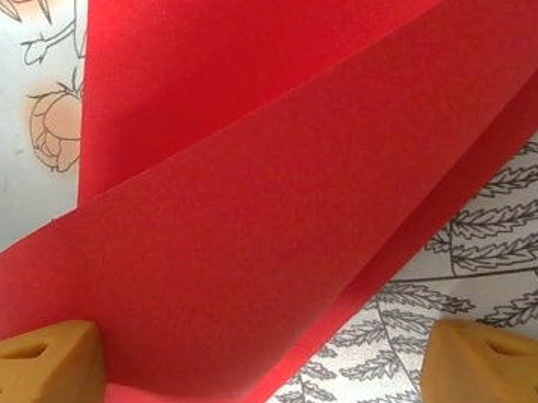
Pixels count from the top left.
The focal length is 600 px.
Going by the picture from the wrist, should the gripper shift up or shift down to point at the bright red paper at (309, 183)?
up
